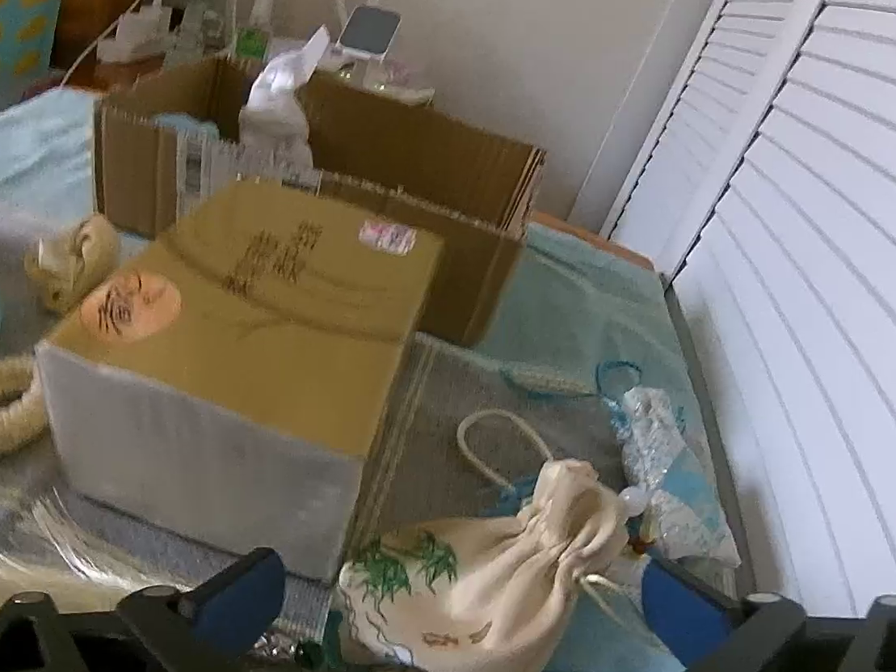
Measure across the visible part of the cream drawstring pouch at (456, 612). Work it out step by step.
Physical span: about 7.6 cm
Endpoints: (349, 661), (626, 536)
Span in the image = sqrt((626 - 349)^2 + (661 - 536)^2) = 304 px
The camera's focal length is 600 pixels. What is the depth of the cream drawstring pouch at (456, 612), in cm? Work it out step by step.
Depth = focal length * physical span / span in the image = 600 * 7.6 / 304 = 15.0 cm
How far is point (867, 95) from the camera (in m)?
0.25
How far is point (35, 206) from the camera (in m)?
0.27
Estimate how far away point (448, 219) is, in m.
0.24
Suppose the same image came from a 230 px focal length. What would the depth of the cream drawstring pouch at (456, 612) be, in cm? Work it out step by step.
Depth = focal length * physical span / span in the image = 230 * 7.6 / 304 = 5.8 cm
